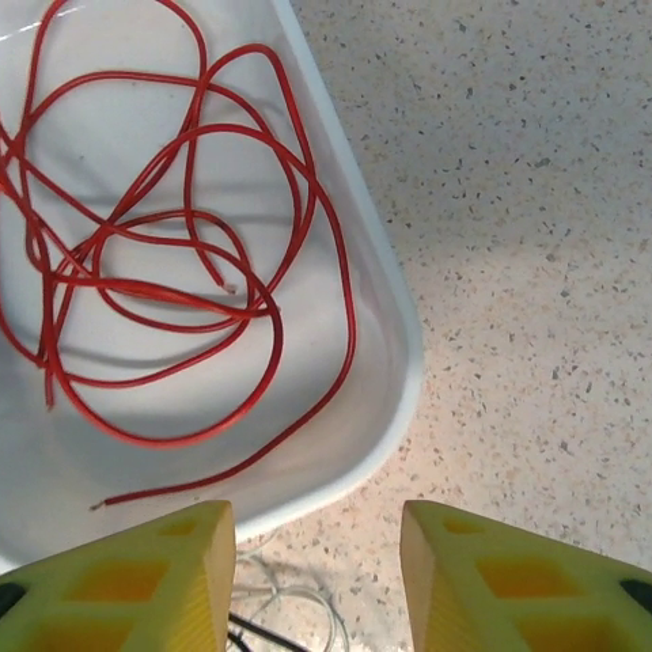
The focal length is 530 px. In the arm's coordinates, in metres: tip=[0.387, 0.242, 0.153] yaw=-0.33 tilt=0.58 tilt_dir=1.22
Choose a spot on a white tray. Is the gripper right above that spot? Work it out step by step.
White tray: pixel (406, 356)
Where the gripper would land: (312, 466)
Offset right in the picture ~ 0.030 m
Offset up in the picture ~ 0.036 m
Picture right, in the arm's axes = (cos(yaw), sin(yaw)) = (cos(-0.33), sin(-0.33)) = (0.946, -0.324)
Picture up, in the arm's axes = (-sin(yaw), cos(yaw)) = (0.324, 0.946)
Move = offset right * picture right + offset up * picture up = 0.030 * (0.946, -0.324) + 0.036 * (0.324, 0.946) = (0.040, 0.024) m
Target = tip + move = (0.387, 0.242) + (0.040, 0.024) = (0.427, 0.266) m
Length of the move = sqrt(0.040**2 + 0.024**2) = 0.047 m
Lined up (within 0.02 m)? 0.047 >= 0.02, so no
